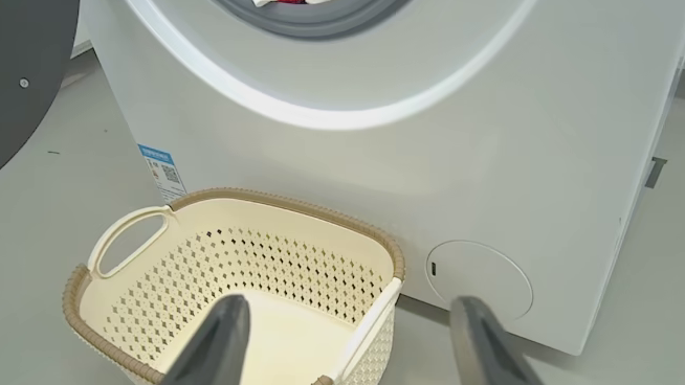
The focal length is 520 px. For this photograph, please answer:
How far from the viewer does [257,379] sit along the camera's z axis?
530 mm

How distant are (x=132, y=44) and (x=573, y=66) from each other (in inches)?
17.26

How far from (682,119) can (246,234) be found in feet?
2.428

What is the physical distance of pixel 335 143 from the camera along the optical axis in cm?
51.1

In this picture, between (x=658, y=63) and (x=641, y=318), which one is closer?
(x=658, y=63)

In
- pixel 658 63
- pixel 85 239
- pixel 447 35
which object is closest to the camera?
pixel 658 63

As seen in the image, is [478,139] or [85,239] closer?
[478,139]

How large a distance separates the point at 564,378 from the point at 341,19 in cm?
39.4

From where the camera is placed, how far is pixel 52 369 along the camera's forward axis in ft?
1.879

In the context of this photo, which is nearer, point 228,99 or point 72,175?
point 228,99

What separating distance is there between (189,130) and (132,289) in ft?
0.643

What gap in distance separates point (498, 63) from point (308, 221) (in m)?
0.242

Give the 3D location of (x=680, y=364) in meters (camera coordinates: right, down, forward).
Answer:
(0.342, 0.171, 0.507)

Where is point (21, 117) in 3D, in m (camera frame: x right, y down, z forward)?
(-0.300, -0.070, 0.500)

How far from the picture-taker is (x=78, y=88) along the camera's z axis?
129.0 cm

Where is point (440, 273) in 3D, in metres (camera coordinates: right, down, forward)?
(0.100, 0.082, 0.533)

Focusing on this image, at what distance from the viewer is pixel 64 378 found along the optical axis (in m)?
0.560

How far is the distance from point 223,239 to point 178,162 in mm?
129

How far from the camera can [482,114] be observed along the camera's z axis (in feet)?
1.373

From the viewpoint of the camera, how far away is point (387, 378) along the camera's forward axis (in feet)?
1.721

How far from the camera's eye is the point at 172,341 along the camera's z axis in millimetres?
559

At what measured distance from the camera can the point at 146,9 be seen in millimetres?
560

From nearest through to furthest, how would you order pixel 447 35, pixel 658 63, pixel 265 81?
pixel 658 63 < pixel 447 35 < pixel 265 81
